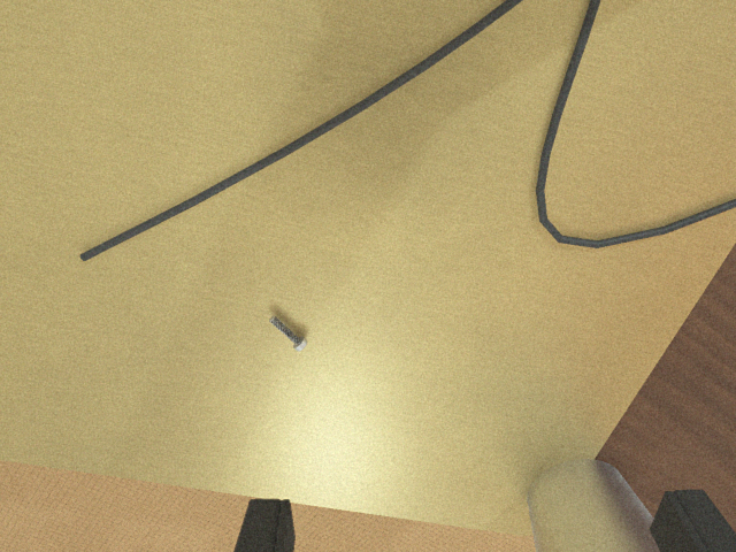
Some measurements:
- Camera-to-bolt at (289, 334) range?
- 266 mm
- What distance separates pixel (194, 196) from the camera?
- 232 mm
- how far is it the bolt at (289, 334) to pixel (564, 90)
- 166 mm
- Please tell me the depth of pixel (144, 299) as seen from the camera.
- 260 mm
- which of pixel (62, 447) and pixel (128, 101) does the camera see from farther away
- pixel (62, 447)
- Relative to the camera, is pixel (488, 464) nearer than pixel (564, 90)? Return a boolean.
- false
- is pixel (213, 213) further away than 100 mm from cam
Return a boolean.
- true
